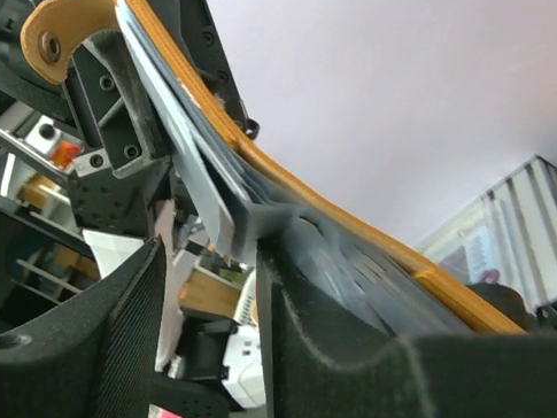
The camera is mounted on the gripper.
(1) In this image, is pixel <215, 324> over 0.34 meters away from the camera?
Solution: yes
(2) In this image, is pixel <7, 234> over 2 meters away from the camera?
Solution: yes
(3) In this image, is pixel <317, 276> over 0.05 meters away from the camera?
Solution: yes
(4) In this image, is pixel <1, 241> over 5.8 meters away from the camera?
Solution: no
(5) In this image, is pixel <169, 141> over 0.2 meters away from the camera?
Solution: no
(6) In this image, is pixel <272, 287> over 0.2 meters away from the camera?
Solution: no
